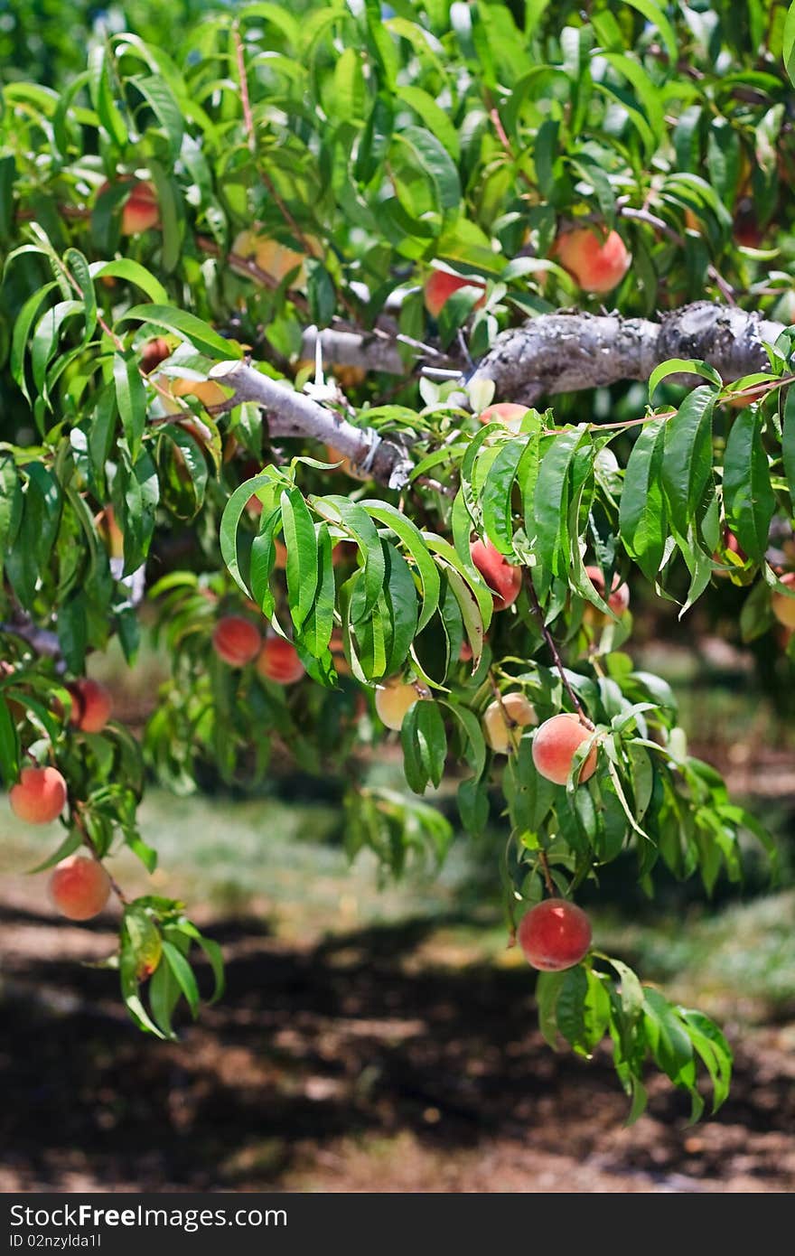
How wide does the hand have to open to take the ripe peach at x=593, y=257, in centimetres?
6 centimetres
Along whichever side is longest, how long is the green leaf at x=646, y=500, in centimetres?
11 centimetres
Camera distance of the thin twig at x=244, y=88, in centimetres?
185 centimetres
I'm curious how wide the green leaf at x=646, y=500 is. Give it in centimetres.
3 centimetres
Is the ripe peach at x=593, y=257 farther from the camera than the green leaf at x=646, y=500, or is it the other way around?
the ripe peach
